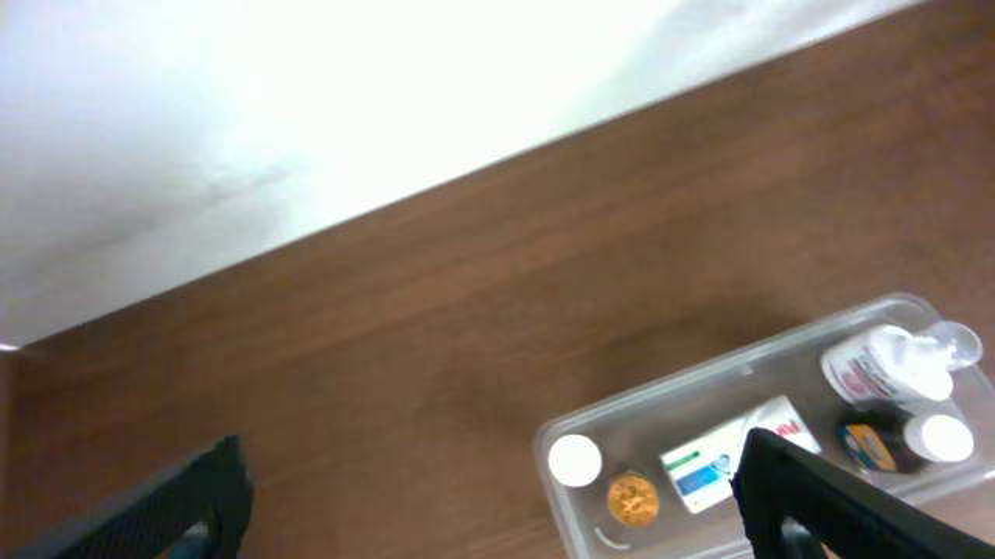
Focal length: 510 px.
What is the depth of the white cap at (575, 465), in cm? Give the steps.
Real size ≈ 3.6 cm
Opposite edges: (575, 435), (575, 486)
Apparent size = 486 - 435 = 51 px
Distance = focal length × real size / apparent size = 510 × 3.6 / 51 = 36.0 cm
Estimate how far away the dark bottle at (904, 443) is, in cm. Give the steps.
Real size ≈ 4.5 cm
Opposite edges: (903, 472), (907, 412)
Apparent size = √((907 - 903)² + (472 - 412)²) = 60 px
Distance = focal length × real size / apparent size = 510 × 4.5 / 60 = 38.2 cm
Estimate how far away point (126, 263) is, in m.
0.58
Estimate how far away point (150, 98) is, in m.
0.41
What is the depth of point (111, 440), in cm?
60.0
